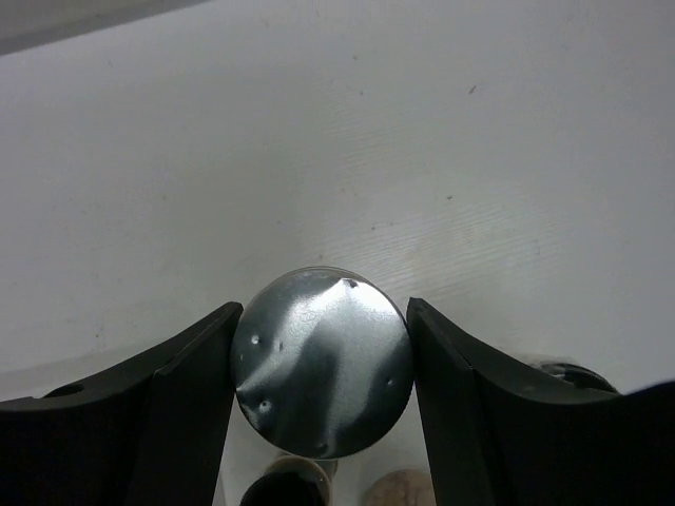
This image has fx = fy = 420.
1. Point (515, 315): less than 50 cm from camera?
Yes.
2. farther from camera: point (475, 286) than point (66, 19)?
No.
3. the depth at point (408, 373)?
Around 12.4 cm.
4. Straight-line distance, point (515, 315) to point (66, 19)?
Around 43.9 cm.
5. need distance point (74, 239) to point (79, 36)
Around 17.7 cm.
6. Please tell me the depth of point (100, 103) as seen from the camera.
Around 33.5 cm.
